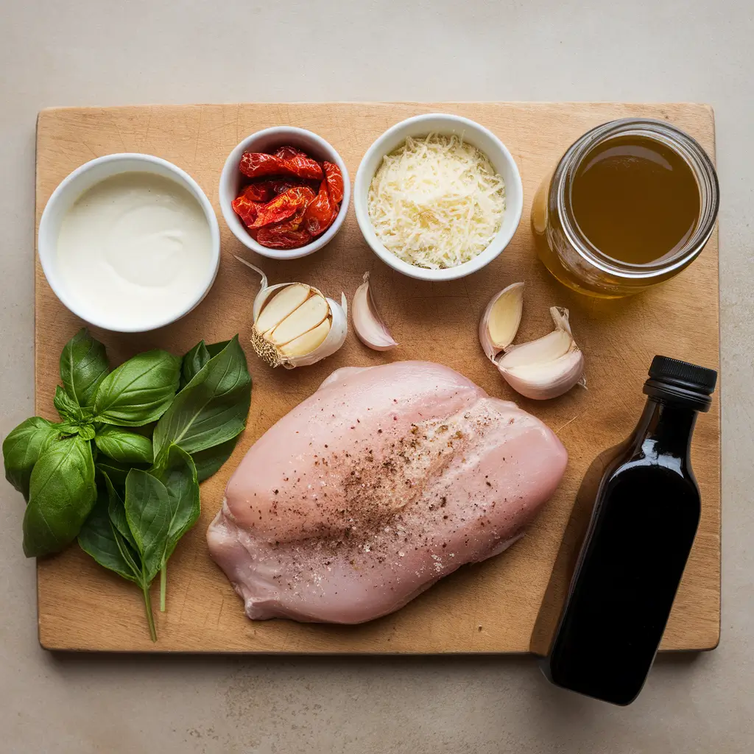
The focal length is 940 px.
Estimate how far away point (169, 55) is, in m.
0.535
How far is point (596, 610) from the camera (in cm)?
46.0
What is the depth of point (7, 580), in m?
0.538
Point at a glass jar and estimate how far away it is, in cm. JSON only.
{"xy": [576, 245], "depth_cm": 45.2}
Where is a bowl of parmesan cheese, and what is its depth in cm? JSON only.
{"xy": [438, 196], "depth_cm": 46.9}
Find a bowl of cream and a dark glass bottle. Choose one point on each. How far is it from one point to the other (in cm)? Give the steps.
Bowl of cream: pixel (129, 243), depth ~ 48.0 cm
Dark glass bottle: pixel (635, 543), depth ~ 45.7 cm
Difference across the image ~ 29.2 cm
Depth difference = 48.0 - 45.7 = 2.3 cm
Total distance = sqrt(difference across the image**2 + depth difference**2) = sqrt(29.2**2 + 2.3**2) = 29.3 cm
